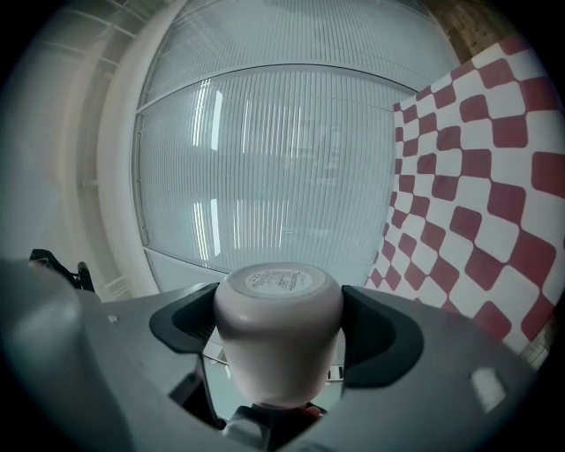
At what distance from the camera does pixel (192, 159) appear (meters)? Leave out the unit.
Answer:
0.654
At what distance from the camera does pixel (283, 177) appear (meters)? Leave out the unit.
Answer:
0.612
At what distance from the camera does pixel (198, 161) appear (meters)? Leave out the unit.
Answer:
0.652
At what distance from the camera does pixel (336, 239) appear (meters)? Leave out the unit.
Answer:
0.648
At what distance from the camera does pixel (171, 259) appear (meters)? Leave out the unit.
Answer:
0.888
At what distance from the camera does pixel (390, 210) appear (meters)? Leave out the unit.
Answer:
0.558
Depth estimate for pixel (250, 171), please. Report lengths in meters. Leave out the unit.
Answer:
0.628
